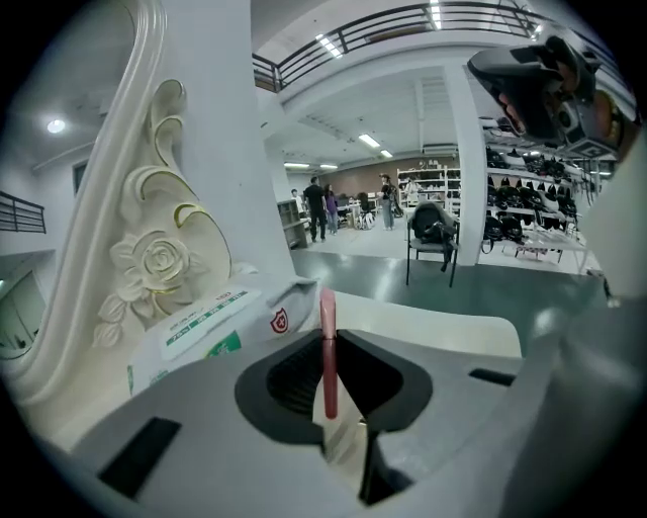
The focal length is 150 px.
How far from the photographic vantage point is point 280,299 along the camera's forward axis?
0.410 ft

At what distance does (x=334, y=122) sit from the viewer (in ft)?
8.795

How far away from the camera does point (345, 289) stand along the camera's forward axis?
64.54 inches

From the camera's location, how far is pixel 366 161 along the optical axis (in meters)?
4.379

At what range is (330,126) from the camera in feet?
9.302

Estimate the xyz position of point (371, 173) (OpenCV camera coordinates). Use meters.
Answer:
(1.492, -2.684, 4.473)

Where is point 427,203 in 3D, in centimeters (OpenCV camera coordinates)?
(106.7, -55.2, 138.3)

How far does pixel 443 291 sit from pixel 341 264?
55.39 inches

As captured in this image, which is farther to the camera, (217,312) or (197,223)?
(197,223)

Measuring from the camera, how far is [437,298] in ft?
3.827

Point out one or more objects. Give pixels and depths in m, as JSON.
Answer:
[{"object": "slim pink makeup stick", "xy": [328, 355], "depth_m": 0.094}]

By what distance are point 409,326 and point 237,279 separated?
0.895 ft

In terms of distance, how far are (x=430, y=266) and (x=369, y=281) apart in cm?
82.6

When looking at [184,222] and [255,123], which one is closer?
[184,222]

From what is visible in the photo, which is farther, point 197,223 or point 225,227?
point 225,227

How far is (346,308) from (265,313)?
216mm

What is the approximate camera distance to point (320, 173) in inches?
180.33

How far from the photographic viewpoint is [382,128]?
2.979 m
